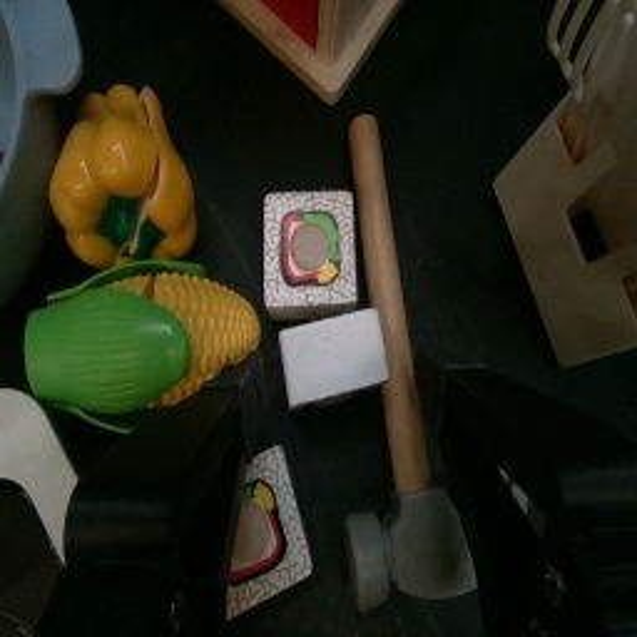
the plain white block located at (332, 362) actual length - 4 centimetres
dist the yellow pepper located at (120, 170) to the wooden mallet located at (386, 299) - 11 centimetres
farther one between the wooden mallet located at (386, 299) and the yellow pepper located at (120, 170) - the wooden mallet
